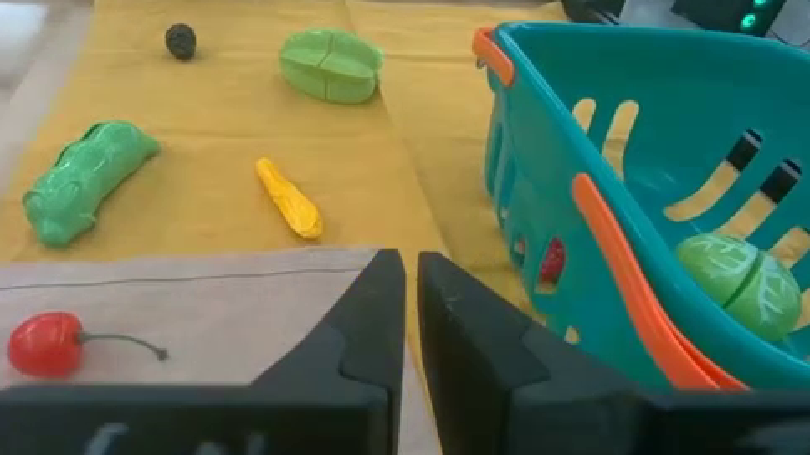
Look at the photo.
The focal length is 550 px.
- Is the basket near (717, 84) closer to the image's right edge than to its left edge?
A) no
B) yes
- B
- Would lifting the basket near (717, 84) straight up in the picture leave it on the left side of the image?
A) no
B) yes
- A
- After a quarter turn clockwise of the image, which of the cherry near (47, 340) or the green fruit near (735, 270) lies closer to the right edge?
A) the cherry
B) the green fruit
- B
